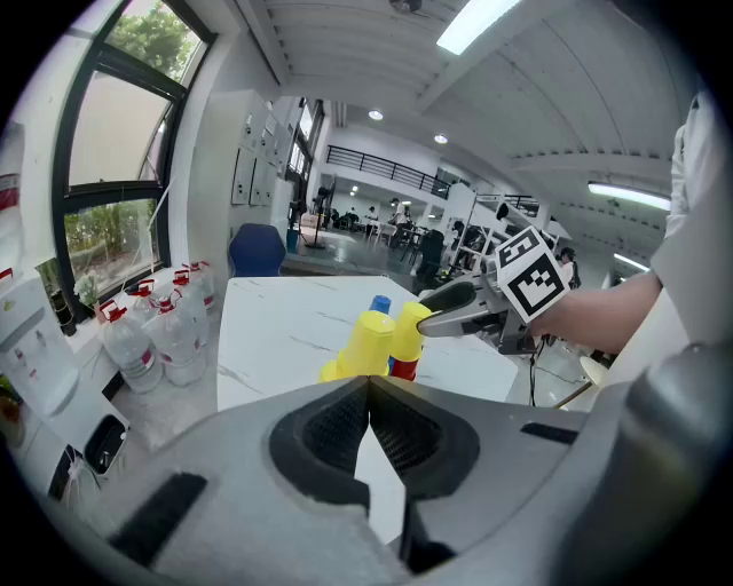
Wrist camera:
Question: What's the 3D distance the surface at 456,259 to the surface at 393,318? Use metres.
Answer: 2.672 metres

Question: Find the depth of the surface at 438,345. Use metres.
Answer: 0.462 metres

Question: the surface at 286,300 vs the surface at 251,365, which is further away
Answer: The surface at 286,300

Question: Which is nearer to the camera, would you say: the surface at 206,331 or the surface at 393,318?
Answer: The surface at 393,318

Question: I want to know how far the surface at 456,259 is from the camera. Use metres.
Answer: 2.703 metres

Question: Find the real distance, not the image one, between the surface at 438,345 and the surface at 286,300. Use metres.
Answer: 0.456 metres

